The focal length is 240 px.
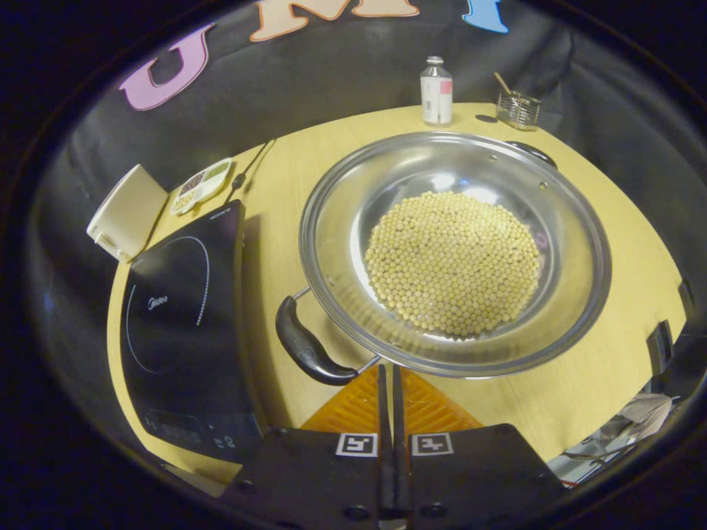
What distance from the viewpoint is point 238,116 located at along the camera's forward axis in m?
0.41

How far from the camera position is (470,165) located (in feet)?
0.77

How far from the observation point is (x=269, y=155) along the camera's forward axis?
45.4 cm

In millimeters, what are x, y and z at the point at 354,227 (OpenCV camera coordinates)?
(1, -45, 244)

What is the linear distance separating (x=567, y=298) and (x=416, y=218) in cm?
18.1

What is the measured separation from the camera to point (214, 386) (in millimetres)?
151

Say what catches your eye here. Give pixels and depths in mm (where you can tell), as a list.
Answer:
- glass jar (518, 110)
- small bottle (436, 92)
- black induction cooktop (185, 316): 197 mm
- wide steel pot (576, 243): 156 mm

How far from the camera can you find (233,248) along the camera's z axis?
0.23 m

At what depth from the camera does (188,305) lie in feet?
0.67

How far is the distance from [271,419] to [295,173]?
1.363ft

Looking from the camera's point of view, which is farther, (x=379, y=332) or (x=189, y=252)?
(x=189, y=252)

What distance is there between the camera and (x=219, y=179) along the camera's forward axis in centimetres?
41.2

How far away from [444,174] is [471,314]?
18.6cm

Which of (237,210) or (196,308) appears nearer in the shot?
(196,308)

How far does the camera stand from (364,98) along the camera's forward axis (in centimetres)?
44.3

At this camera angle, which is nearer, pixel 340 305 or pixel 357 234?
pixel 340 305

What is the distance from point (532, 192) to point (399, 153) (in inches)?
6.47

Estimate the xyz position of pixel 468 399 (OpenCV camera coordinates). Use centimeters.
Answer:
(9.6, 13.4, 15.7)
